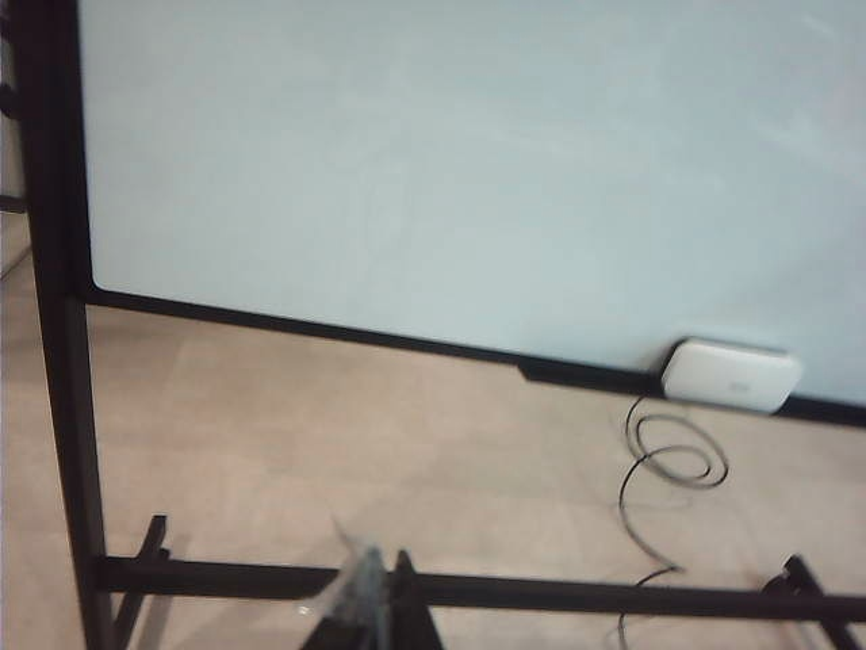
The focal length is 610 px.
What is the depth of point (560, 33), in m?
0.43
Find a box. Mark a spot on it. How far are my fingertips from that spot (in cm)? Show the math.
Where the fingertips would meet: at (384, 572), depth ≈ 9.5 cm
Box: at (731, 377), depth ≈ 58.0 cm
Forward = object depth - fingertip depth = 58.0 - 9.5 = 48.5 cm
Right of the fingertips ≈ 27.9 cm
Down from the fingertips ≈ 1.0 cm
Straight-line distance = √(forward² + right² + down²) = √(48.5² + 27.9² + 1.0²) = 56.0 cm
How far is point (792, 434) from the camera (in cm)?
183.3
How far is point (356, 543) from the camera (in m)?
1.13
